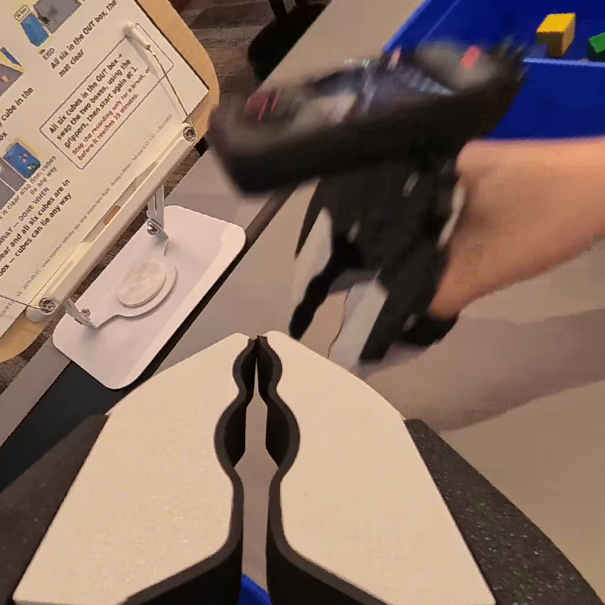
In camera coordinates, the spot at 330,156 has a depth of 20.1 cm.
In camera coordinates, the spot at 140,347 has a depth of 51.4 cm.
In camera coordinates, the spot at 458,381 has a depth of 38.4 cm.
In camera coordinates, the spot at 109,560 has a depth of 6.3 cm.
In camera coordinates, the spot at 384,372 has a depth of 41.0 cm.
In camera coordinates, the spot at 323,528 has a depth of 7.1 cm.
